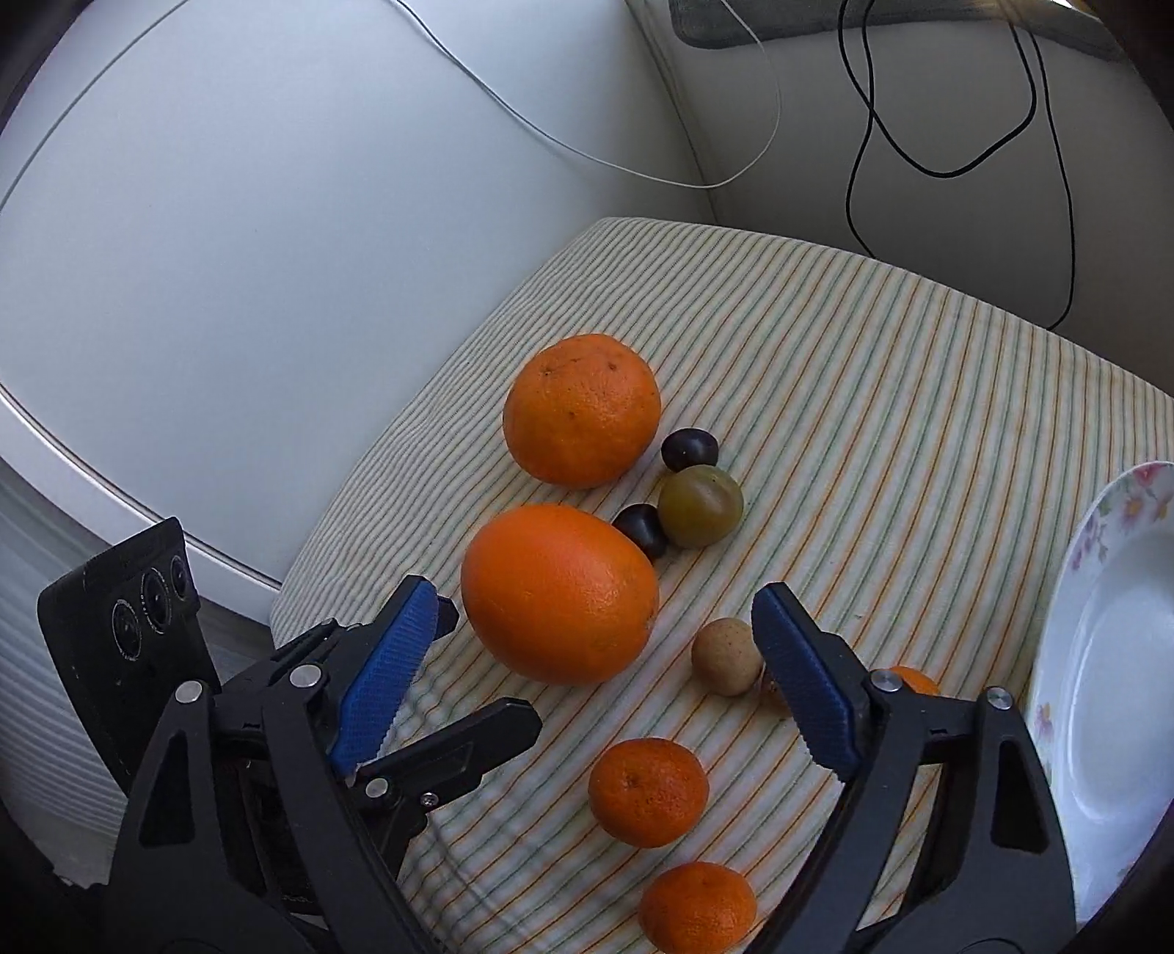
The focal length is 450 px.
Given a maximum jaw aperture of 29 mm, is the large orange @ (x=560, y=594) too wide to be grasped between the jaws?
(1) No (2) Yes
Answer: 2
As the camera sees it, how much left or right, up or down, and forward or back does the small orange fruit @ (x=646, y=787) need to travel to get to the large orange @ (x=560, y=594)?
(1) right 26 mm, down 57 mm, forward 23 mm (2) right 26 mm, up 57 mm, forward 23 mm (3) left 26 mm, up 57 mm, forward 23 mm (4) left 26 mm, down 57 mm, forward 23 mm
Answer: 3
